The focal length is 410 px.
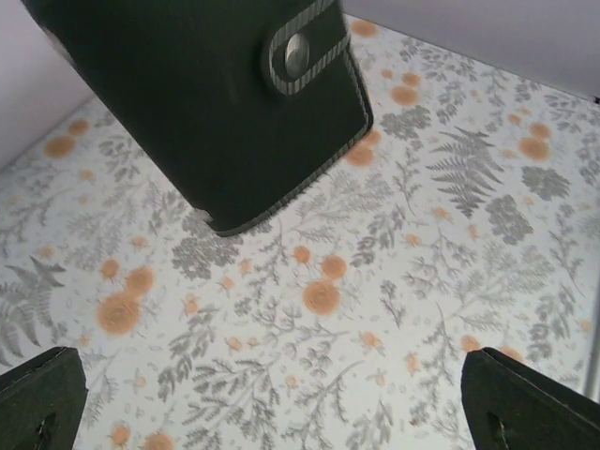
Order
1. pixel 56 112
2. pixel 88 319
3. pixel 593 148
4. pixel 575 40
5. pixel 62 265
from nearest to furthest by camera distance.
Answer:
pixel 88 319
pixel 62 265
pixel 56 112
pixel 593 148
pixel 575 40

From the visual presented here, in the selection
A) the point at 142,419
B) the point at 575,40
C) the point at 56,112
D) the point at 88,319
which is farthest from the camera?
the point at 575,40

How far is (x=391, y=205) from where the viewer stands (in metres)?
0.525

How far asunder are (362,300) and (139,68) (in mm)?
384

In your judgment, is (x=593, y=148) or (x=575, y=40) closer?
(x=593, y=148)

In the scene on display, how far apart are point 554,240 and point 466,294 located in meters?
0.146

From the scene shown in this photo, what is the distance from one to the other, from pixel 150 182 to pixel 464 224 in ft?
1.313

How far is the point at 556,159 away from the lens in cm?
58.9

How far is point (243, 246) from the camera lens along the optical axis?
47.6 cm

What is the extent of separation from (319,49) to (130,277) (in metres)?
0.384

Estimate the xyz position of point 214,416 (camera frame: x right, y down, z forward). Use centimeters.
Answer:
(-8.2, 18.2, 37.9)

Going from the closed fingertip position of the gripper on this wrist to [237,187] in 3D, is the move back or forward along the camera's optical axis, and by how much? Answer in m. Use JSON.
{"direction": "forward", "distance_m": 0.052}

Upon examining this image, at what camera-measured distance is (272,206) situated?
15.8 centimetres

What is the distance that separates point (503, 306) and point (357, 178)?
0.226m

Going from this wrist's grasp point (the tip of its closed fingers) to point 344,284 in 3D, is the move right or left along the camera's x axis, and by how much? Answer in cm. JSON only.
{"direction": "right", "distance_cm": 5.5}

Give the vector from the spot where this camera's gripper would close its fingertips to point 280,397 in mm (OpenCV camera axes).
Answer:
(-13, 134, 299)

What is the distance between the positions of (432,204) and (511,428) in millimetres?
469

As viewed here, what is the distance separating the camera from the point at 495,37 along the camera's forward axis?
709 millimetres

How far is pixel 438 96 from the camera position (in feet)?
2.099

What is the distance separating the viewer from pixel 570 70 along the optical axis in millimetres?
702

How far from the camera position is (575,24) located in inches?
25.78

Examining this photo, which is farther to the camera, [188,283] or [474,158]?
[474,158]

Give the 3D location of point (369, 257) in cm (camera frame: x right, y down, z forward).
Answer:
(8.0, 3.8, 48.3)

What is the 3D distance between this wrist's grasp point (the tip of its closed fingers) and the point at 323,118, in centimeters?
9.2

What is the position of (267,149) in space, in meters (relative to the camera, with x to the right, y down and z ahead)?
(-0.012, -0.026, 0.142)

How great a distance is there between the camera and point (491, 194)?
1.798ft

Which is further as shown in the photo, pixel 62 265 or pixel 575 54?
pixel 575 54
